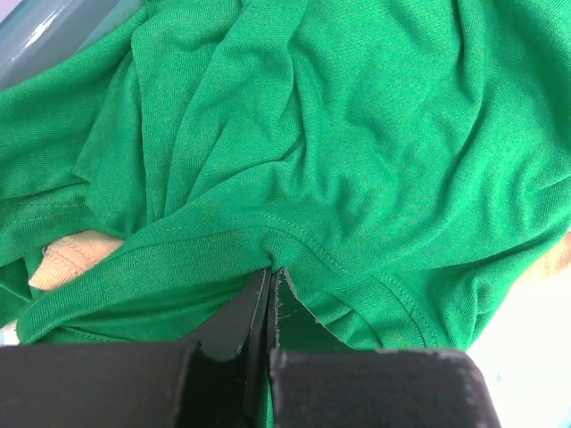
Input: Roughly how far is point (64,308) from point (306,267) in the actual scene?
[A] 0.039 meters
[B] 0.059 meters
[C] 0.090 meters
Output: [C] 0.090 meters
Input: Roughly how far is point (194,29) from point (11,129) in the actual scene?
[A] 0.137 meters
[B] 0.022 meters
[C] 0.040 meters
[D] 0.074 meters
Output: [D] 0.074 meters
Input: Roughly how far is point (197,178) from point (558,204) in the actual scene?
[A] 0.227 meters
[B] 0.143 meters
Output: [B] 0.143 meters
Input: Let me know the depth of point (197,178).
[A] 0.028 meters
[B] 0.280 meters
[C] 0.061 meters
[D] 0.130 meters
Output: [D] 0.130 meters
Input: Estimate how far from the lens point (64,308) is.
[A] 0.784 meters
[B] 0.424 meters
[C] 0.125 meters
[D] 0.230 meters
Output: [C] 0.125 meters
Input: Give me the depth of point (310,192).
[A] 0.063 meters
[B] 0.133 meters
[C] 0.030 meters
[D] 0.282 meters
Output: [B] 0.133 meters
Input: How far into the scene is point (306,267), counting from the camera?
[A] 0.084 meters
[B] 0.139 meters
Output: [B] 0.139 meters
